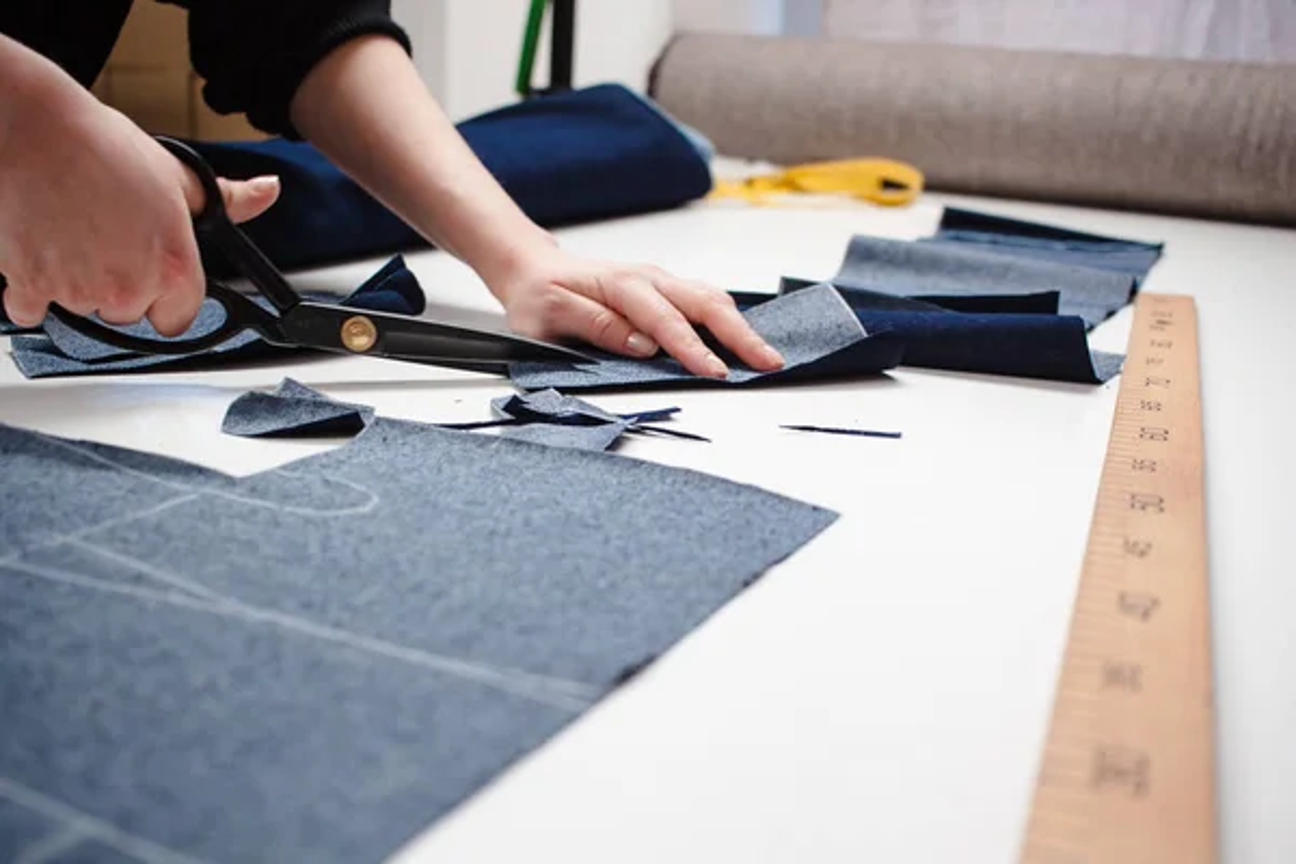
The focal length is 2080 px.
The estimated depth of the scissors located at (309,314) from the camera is 1015 mm.
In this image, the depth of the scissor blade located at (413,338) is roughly 1036 mm.
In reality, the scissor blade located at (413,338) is 22 mm wide.
